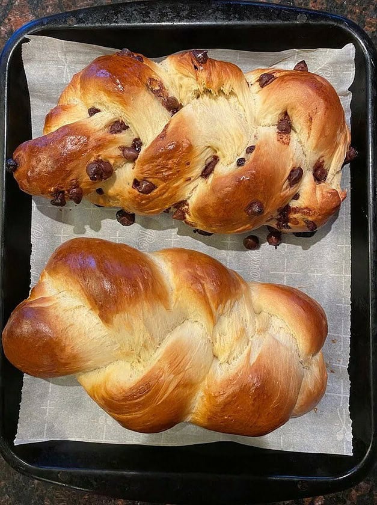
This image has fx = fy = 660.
Query: please estimate depth for the parchment paper
Result: ~0.536m
Query: Give the depth of the braided challah loaf at pixel (192, 143) relative to the camera.
Result: ~0.468m
Query: Estimate depth: the spot at pixel (183, 35).
Result: ~0.522m
Query: distance camera the spot at pixel (260, 320)
Result: ~0.486m
Query: Tell me the distance between the camera and the spot at pixel (180, 141).
Result: ~0.467m
Query: How much distance separates the camera from the spot at pixel (92, 26)?
Result: ~0.518m
